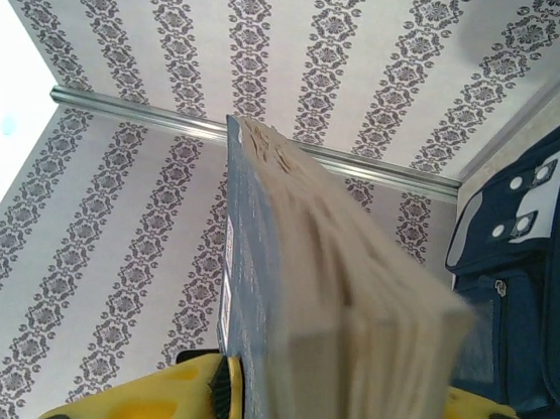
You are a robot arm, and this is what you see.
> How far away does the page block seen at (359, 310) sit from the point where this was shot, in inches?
2.3 in
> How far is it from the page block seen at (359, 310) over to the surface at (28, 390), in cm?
84.5 cm
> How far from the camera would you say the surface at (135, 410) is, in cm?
6.9 cm
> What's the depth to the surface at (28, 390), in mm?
692 mm
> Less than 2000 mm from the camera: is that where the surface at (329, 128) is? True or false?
true
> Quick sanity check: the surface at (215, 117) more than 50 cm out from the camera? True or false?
true
